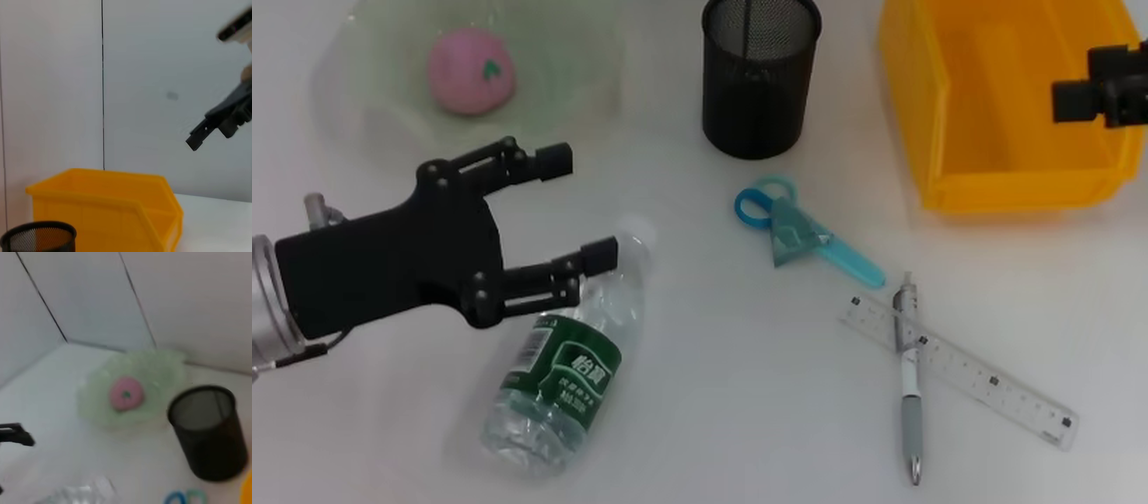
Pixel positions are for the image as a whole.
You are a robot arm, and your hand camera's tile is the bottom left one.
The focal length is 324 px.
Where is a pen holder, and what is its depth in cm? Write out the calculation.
Position in the image: (209, 432)
Endpoints: (196, 387), (218, 481)
Size in pixels = √((218 - 196)² + (481 - 387)²) = 97 px
Real size ≈ 12.2 cm
Depth = focal length · real size / size in pixels = 324 · 12.2 / 97 = 40.8 cm
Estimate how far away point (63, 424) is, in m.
0.682
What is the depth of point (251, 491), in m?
0.282
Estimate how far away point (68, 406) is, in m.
0.734
